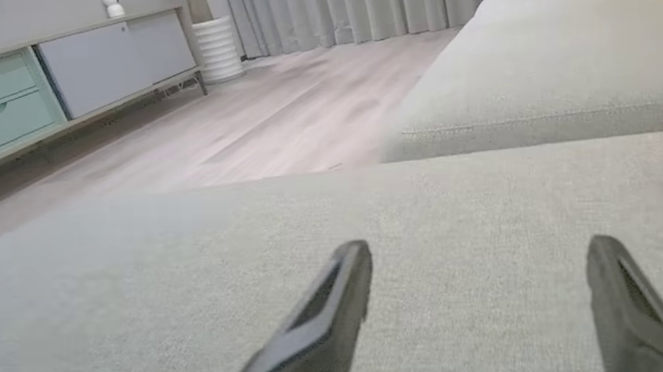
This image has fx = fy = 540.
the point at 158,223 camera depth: 52.1 cm.
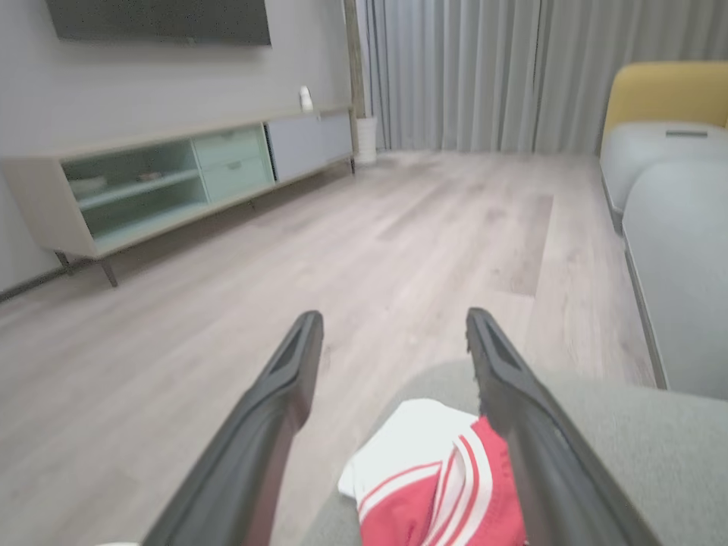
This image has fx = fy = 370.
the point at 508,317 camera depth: 105.1 cm.
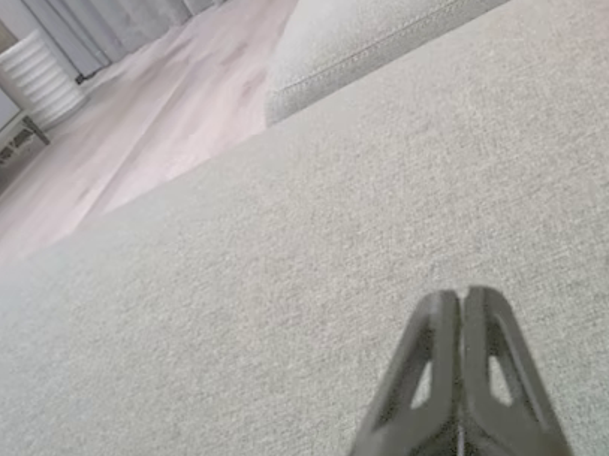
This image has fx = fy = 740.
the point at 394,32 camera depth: 68.1 cm.
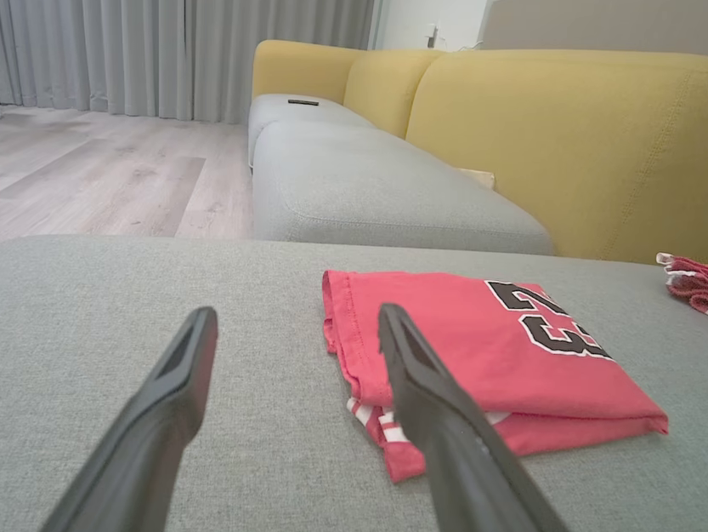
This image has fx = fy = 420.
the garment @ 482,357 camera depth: 29.9 cm.
